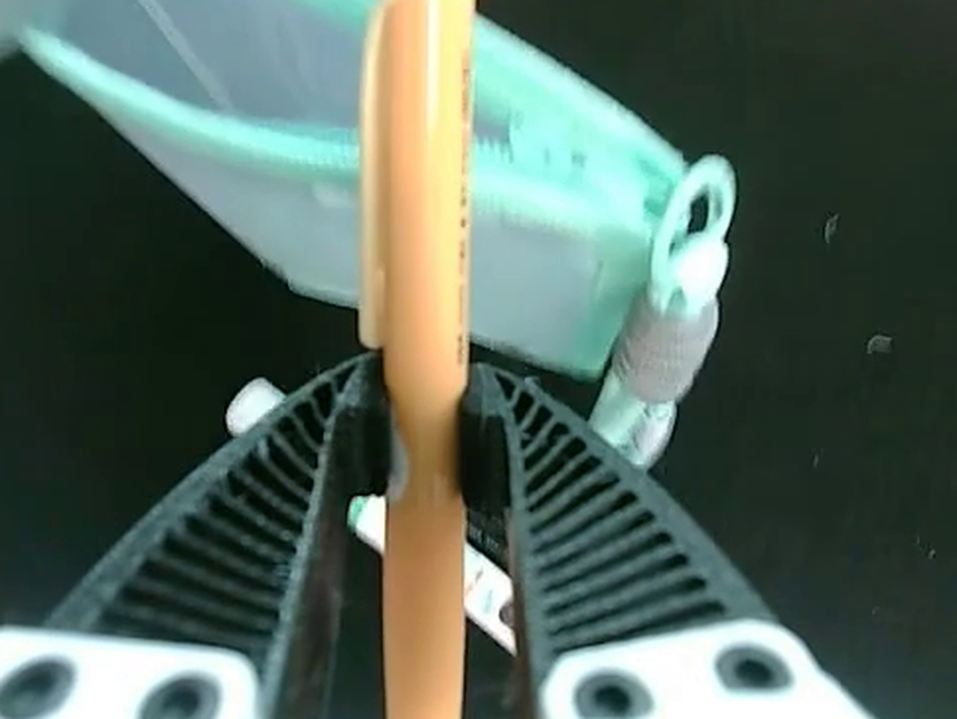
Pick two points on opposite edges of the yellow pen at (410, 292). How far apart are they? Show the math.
Actual span: about 1.6 cm
Edges: (361, 292), (467, 294)
Span in the image = sqrt((467 - 361)^2 + (294 - 292)^2) = 106 px
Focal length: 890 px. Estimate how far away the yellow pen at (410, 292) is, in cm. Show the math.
Depth = focal length * actual span / span in the image = 890 * 1.6 / 106 = 13.4 cm
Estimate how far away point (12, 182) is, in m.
0.406
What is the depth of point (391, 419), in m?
0.132
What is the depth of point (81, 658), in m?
0.075
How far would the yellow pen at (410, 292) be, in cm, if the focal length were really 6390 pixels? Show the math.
Depth = focal length * actual span / span in the image = 6390 * 1.6 / 106 = 96.5 cm
